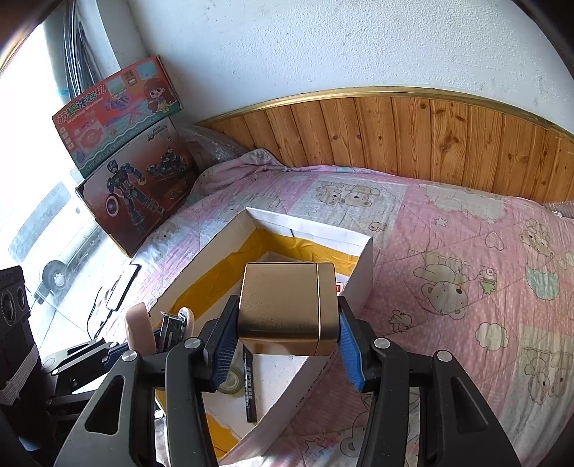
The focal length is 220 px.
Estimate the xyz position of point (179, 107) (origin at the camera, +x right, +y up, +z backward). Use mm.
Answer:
(-432, 548, -693)

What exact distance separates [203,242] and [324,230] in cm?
38.7

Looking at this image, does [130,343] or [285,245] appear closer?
[130,343]

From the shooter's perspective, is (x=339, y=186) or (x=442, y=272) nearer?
(x=442, y=272)

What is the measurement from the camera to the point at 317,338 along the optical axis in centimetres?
9.9

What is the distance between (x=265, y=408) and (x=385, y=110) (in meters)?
0.617

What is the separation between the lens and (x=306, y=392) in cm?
20.8

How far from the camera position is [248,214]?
379mm

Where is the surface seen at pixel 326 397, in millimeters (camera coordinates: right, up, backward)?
(52, -202, -237)

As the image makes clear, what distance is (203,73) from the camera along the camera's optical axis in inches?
21.41

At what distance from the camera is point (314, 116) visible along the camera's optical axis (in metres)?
0.518

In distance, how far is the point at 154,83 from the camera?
566 mm

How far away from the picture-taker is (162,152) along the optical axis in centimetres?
68.0

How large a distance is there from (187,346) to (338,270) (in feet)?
0.943

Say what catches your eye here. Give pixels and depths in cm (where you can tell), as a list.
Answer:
- black marker (249, 388): 26.1 cm
- gold tin (283, 302): 10.9 cm
- wooden headboard (431, 137): 38.8 cm
- pink bear-print quilt (466, 287): 26.3 cm
- tape roll (230, 381)

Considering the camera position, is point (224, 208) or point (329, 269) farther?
point (224, 208)

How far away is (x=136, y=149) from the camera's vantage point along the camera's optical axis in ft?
1.944

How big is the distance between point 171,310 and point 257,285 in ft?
0.851
